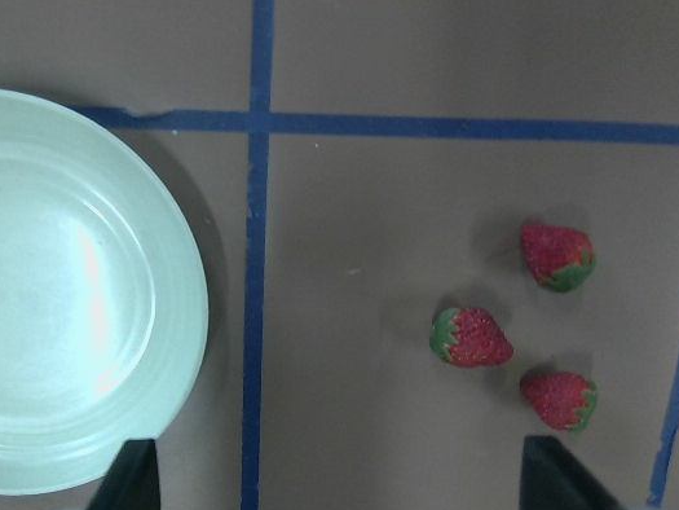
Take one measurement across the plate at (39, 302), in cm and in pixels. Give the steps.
Physical size ≈ 19.1 cm
Edge pixels: (38, 99), (38, 492)
Size in the image = 492 - 99 = 393 px
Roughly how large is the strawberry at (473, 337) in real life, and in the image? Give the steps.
Physical size ≈ 3.5 cm
Edge pixels: (431, 337), (505, 337)
Size in the image = 505 - 431 = 74 px
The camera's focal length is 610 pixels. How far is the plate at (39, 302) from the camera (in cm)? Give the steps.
Depth = focal length * physical size / size in the image = 610 * 19.1 / 393 = 29.6 cm
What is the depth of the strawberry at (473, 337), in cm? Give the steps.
Depth = focal length * physical size / size in the image = 610 * 3.5 / 74 = 28.9 cm
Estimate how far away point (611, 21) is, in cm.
28.1
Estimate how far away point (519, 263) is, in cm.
31.1
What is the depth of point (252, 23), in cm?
27.5
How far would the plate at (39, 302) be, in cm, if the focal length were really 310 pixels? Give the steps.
Depth = focal length * physical size / size in the image = 310 * 19.1 / 393 = 15.1 cm
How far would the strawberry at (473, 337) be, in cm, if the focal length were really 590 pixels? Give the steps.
Depth = focal length * physical size / size in the image = 590 * 3.5 / 74 = 27.9 cm
